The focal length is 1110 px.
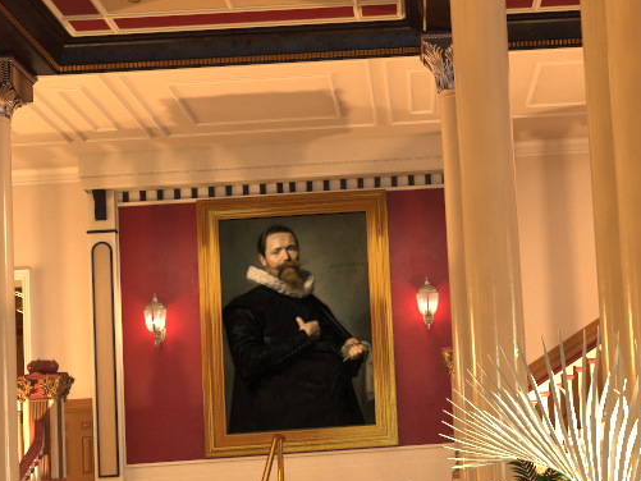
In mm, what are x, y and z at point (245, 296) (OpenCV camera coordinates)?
(-969, 761, 15114)

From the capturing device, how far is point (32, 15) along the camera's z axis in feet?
33.9

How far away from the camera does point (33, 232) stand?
15.8 metres

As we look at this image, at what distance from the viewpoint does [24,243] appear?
51.8 ft

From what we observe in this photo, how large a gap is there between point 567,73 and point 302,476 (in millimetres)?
6111

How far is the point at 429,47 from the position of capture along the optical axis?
10.3 metres

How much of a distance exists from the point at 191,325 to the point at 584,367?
1367 centimetres

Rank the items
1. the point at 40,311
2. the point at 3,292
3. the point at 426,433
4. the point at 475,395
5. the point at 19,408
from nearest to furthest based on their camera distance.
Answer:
the point at 475,395 → the point at 3,292 → the point at 19,408 → the point at 426,433 → the point at 40,311

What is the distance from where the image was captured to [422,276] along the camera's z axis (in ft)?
49.1

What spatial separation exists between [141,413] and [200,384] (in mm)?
856

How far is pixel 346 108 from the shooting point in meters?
13.7

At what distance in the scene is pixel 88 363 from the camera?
1540 cm

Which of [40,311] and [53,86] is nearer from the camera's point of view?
[53,86]

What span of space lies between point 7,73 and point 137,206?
16.6 ft

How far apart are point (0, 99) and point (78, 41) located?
93cm

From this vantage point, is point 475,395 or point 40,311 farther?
point 40,311

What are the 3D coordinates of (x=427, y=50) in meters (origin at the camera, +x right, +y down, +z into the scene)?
(0.97, -1.71, 10.33)

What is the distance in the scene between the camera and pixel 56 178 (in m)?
15.9

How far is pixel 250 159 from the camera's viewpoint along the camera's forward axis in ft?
49.5

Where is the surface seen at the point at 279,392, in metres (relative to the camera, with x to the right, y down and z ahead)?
(-0.50, 2.02, 14.82)

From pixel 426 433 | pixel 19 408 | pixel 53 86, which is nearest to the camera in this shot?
pixel 19 408

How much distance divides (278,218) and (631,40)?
31.1ft

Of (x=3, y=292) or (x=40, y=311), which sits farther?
(x=40, y=311)
